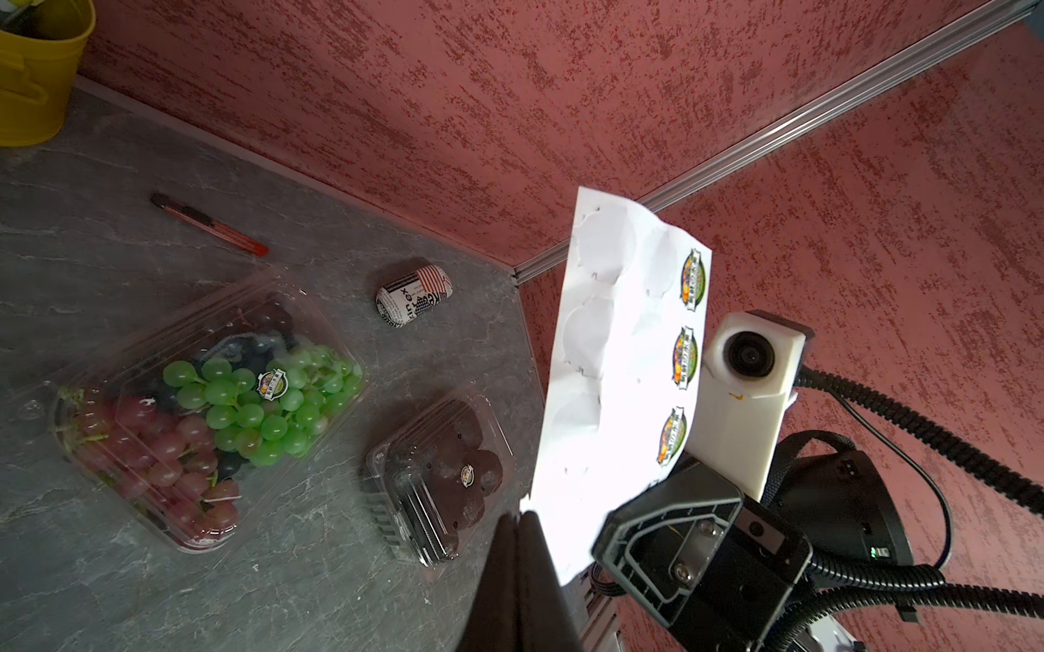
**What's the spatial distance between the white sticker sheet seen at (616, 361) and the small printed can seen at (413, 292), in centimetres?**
47.9

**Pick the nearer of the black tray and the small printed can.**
black tray

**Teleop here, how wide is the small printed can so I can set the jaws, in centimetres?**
5.8

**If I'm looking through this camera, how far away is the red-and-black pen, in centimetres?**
37.7

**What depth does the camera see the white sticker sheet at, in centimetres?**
11.6

